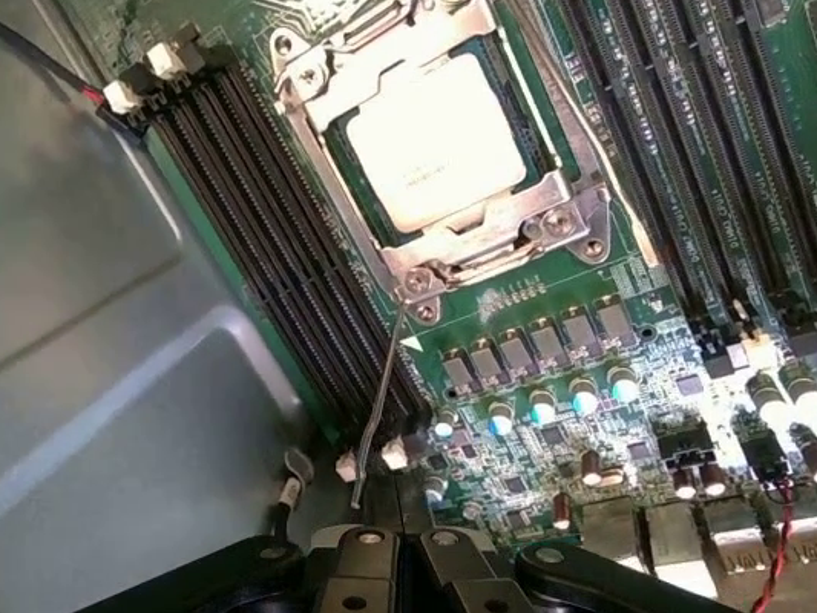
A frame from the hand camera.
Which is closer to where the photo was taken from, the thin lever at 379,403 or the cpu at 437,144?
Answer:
The cpu is nearer the lens.
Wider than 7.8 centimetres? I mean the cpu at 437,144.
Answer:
no
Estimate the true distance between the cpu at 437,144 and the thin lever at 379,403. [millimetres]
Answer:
I'd say 90 millimetres.
